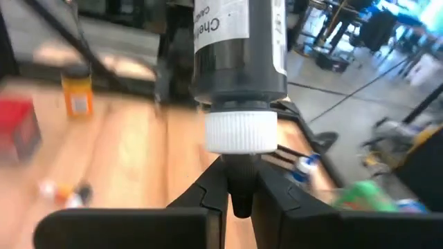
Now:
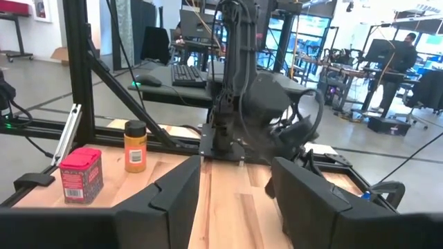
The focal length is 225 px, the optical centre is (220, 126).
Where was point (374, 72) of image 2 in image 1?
[332, 5]
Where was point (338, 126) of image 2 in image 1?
[290, 58]
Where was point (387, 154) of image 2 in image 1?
[326, 90]
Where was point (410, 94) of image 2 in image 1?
[357, 33]
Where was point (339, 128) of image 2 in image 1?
[290, 61]
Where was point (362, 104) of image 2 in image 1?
[315, 38]
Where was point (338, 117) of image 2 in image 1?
[292, 50]
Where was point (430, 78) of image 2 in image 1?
[377, 19]
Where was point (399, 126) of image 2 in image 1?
[340, 63]
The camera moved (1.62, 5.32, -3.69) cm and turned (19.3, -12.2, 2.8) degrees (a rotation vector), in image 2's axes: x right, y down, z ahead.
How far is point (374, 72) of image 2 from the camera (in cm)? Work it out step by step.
Match in image 1: (332, 5)
Lens distortion: small
With the camera's turn undone = (332, 5) rotated by (-19.3, 12.2, -2.8) degrees = (376, 75)
Parallax in y = 75 - 72 = 3 px, too small to triangulate
Depth ≈ 374.9 cm
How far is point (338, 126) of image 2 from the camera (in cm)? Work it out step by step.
Match in image 1: (290, 58)
Lens distortion: small
With the camera's turn undone = (290, 58) rotated by (-19.3, 12.2, -2.8) degrees = (341, 129)
Parallax in x = 341 - 338 = 3 px, too small to triangulate
Depth ≈ 378.5 cm
